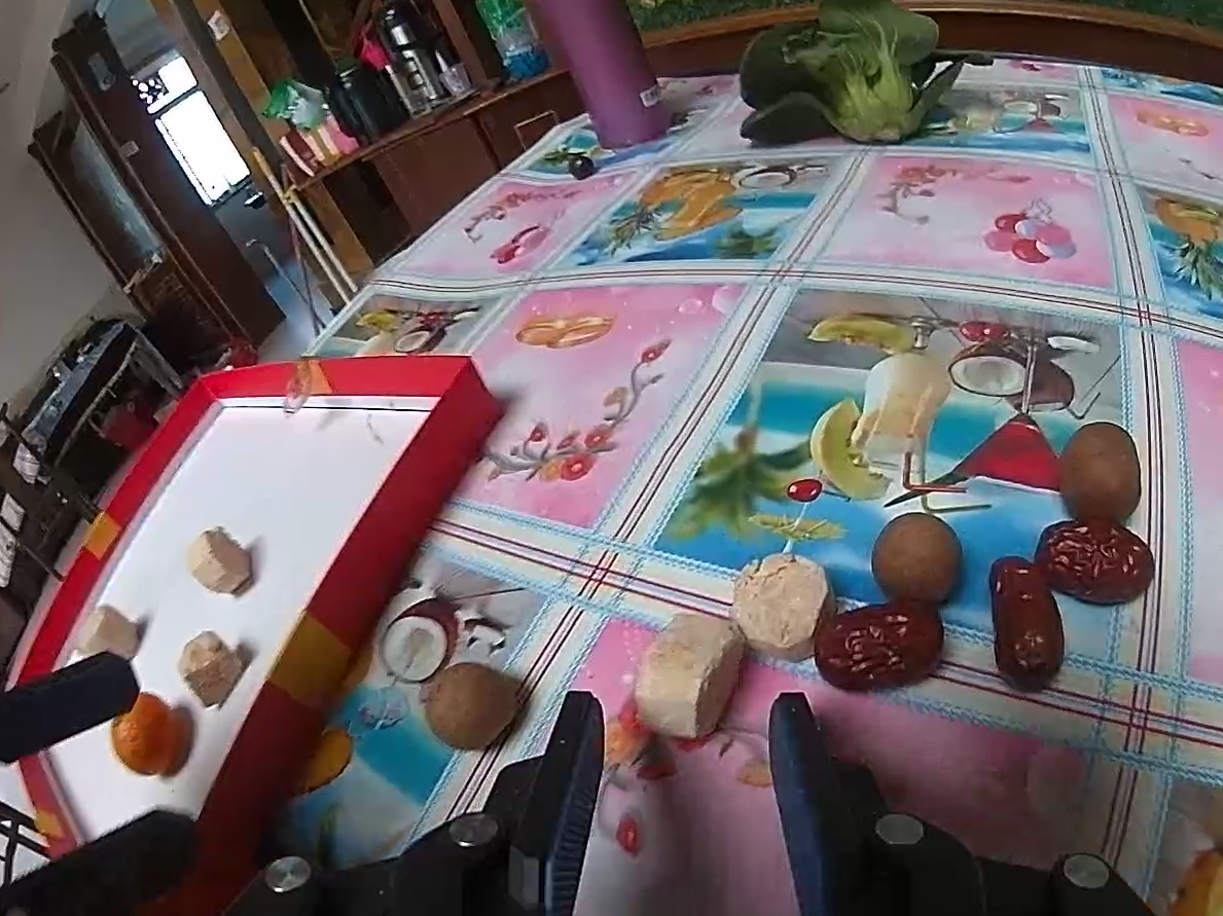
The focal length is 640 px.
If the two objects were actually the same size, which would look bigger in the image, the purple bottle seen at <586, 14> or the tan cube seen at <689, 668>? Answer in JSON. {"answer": "the tan cube"}
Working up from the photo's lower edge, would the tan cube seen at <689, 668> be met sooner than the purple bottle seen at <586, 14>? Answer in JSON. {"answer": "yes"}
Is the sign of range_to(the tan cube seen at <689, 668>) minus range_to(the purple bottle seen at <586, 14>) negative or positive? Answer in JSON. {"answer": "negative"}
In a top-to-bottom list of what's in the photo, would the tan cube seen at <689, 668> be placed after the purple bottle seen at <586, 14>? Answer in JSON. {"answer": "yes"}
